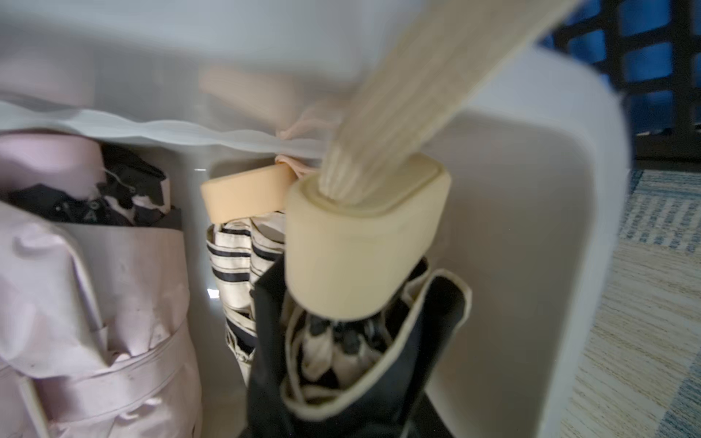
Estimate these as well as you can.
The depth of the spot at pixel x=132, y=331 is eleven centimetres.
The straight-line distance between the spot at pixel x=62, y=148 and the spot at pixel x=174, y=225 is five centimetres.
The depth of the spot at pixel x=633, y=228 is thirty-five centimetres.
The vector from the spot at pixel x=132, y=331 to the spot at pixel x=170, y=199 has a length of seven centimetres.
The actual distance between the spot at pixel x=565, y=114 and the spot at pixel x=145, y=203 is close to sixteen centimetres.
